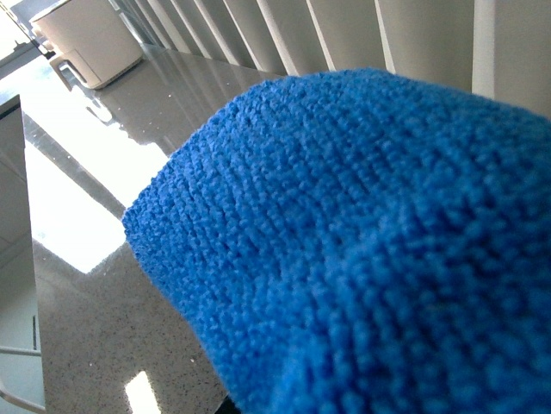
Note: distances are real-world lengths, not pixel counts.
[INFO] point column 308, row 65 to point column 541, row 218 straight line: 66.7 centimetres
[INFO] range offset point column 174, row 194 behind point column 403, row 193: 2.1 centimetres
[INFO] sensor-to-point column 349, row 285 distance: 6.2 centimetres
